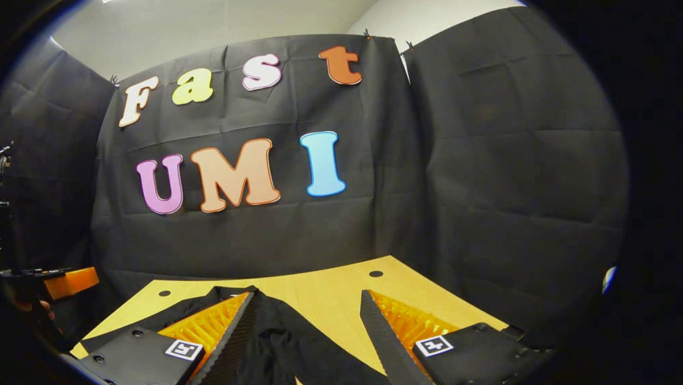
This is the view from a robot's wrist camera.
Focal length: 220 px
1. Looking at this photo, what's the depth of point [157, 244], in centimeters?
That's 74 cm.
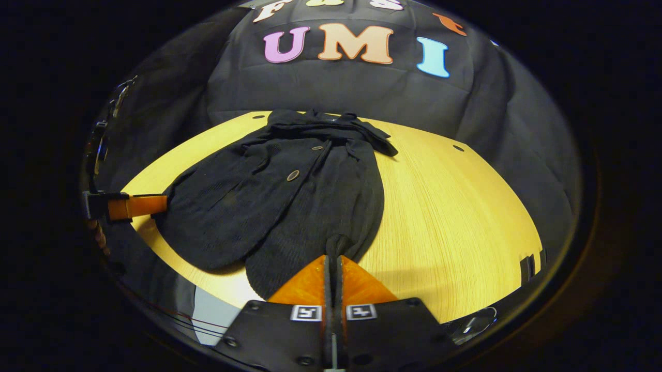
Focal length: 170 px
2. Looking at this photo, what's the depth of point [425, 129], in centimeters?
That's 64 cm.
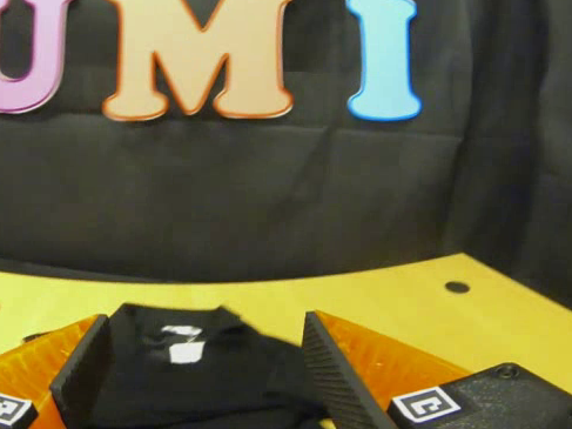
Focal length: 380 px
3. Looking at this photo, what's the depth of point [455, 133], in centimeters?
That's 68 cm.
